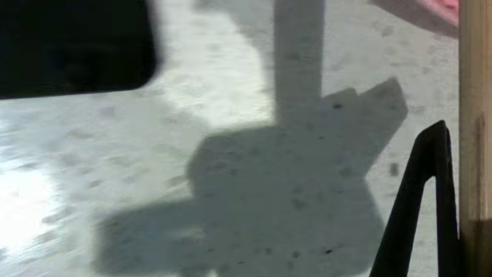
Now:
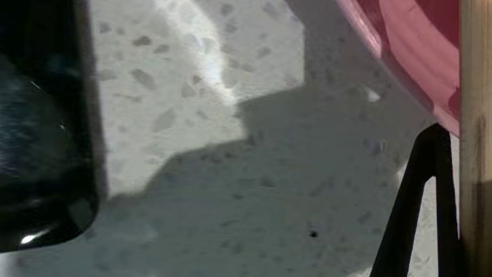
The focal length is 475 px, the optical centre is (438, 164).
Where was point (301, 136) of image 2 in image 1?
[318, 17]
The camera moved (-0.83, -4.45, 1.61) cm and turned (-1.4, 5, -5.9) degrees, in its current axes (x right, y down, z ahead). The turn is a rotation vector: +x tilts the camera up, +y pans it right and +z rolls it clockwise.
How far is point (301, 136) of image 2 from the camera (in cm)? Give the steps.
Match in image 1: (318, 17)
Lens distortion: small
With the camera's turn undone = (318, 17) rotated by (1.4, -5, 5.9) degrees = (289, -14)
Shift in y = -14 - 136 = -150 px
Pixels from centre = -14 - 164 = -178 px
Depth = (focal length * move down - pixels from centre * move ahead) / shift = (475 * (-4.45) - (-178) * 1.61) / (-150) = (-2113.75 - (-286.58)) / (-150) = -1827.17 / (-150) = 12.2 cm
